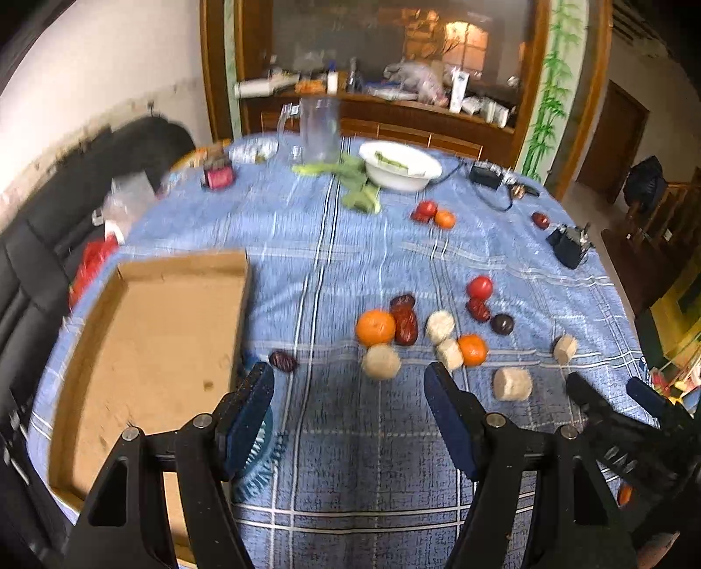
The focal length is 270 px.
Pixel (x=369, y=371) lies at roughly 0.223 m from the camera.
Comparing pixel (x=171, y=313) with pixel (x=188, y=101), the object at greater depth is pixel (x=188, y=101).
In the depth comparison of pixel (x=226, y=194) and pixel (x=540, y=472), the closer one is pixel (x=540, y=472).
Of pixel (x=250, y=134) and pixel (x=337, y=329), the shallower in depth is pixel (x=337, y=329).
The distance separating pixel (x=250, y=134) and pixel (x=188, y=101) is roughly 0.540 m.
